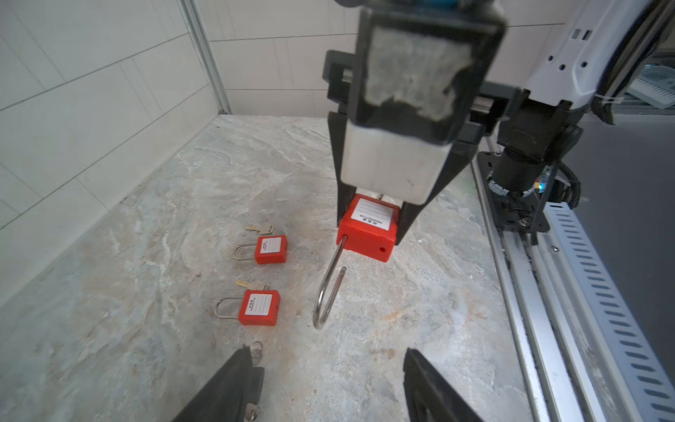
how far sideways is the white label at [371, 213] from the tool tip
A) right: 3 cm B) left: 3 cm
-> A
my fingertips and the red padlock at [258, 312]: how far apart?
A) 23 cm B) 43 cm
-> A
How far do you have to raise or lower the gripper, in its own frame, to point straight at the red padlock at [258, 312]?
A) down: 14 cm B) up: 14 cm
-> A
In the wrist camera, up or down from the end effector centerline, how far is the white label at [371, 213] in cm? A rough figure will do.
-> Up: 2 cm.
